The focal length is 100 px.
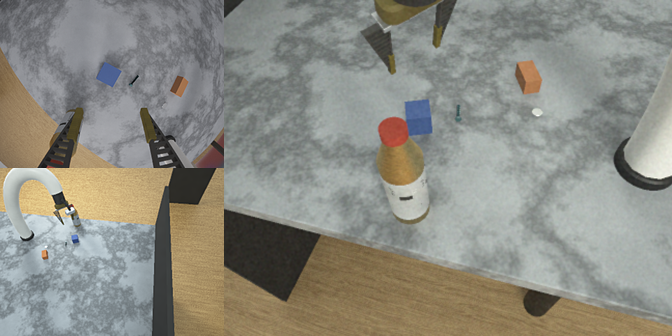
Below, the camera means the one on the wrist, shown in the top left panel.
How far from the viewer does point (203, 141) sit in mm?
400

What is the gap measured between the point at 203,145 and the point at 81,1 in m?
0.93

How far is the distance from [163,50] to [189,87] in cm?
16.7

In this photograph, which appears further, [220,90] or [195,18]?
[220,90]

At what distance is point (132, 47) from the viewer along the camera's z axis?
0.25 meters

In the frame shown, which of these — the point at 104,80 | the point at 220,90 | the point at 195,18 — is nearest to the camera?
the point at 104,80

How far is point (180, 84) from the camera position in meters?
0.25

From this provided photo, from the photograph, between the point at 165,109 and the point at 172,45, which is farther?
the point at 165,109

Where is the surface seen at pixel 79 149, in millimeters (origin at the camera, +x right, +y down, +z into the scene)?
(-497, 998, 1316)

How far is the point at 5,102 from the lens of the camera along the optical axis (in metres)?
1.02

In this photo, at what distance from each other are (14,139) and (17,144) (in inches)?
5.45

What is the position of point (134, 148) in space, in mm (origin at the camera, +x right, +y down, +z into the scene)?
(82, 229, 319)

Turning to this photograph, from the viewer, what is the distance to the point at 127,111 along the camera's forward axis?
0.926 ft

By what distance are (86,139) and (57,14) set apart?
37.3cm

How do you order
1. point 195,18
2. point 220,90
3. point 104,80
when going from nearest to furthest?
point 104,80
point 195,18
point 220,90

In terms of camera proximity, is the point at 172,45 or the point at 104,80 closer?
the point at 104,80

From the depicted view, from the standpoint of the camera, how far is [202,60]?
0.28 meters

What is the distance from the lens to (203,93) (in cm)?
31.2

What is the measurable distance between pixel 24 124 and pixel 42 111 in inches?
19.75

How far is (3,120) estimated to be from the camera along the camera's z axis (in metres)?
1.06

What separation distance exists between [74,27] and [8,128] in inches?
86.81

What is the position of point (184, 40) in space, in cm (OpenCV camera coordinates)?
(23.1, -14.2, 25.8)

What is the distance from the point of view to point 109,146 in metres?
0.30
